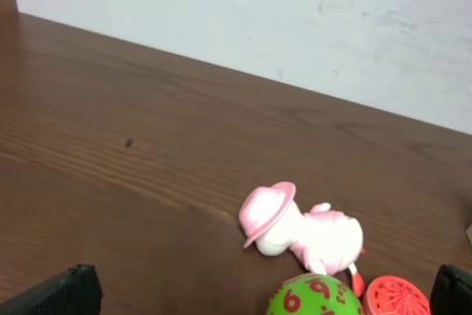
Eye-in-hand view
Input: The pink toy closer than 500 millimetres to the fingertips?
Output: Yep
